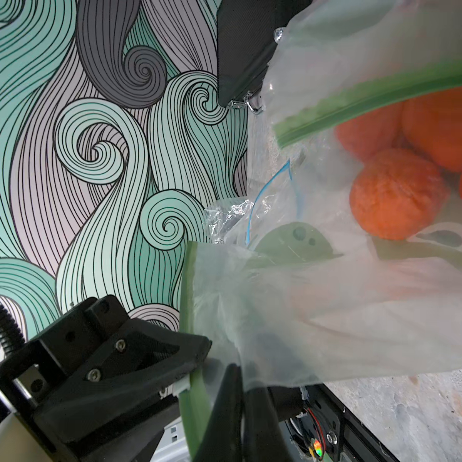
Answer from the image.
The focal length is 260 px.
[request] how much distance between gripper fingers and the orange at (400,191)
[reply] Approximately 17.2 centimeters.
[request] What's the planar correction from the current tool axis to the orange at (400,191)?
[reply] 11.9 centimeters right and 2.5 centimeters up.
